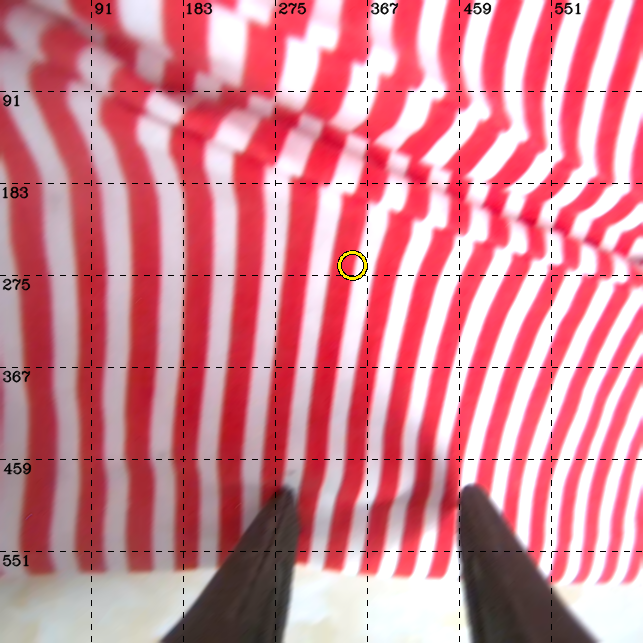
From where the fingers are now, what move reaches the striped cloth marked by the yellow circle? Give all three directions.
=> Left by 0.1 inches, up by 2.3 inches, forward by 0.6 inches
